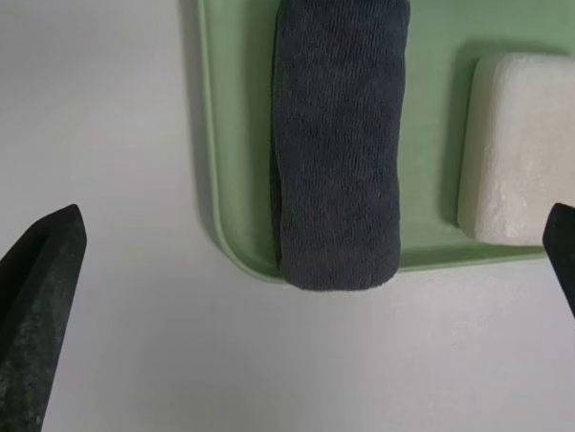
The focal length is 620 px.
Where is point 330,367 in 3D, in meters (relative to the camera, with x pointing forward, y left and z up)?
(0.319, -0.022, -0.078)

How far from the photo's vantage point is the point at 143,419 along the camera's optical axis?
30.5 cm

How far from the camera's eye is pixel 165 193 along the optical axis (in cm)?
28.3

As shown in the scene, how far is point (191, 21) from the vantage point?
0.270 m

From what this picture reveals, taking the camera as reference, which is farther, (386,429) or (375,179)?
(386,429)

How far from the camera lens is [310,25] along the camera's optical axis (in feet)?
0.794

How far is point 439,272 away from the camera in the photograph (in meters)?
0.319

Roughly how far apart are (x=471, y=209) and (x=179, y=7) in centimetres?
16.0

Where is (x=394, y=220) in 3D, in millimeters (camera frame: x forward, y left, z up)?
(264, -45, -2)

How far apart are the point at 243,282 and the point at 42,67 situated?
132mm

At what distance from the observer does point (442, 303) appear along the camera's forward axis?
0.323 meters

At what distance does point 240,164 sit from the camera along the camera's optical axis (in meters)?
0.284

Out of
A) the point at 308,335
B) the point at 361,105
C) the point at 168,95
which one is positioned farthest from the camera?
the point at 308,335

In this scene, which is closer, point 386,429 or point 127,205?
point 127,205

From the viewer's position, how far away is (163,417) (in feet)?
1.006

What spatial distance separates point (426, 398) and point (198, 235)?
0.154m

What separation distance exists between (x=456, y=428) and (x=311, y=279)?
0.145 m

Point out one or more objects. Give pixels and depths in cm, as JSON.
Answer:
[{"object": "towel", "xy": [339, 132], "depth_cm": 24.6}]
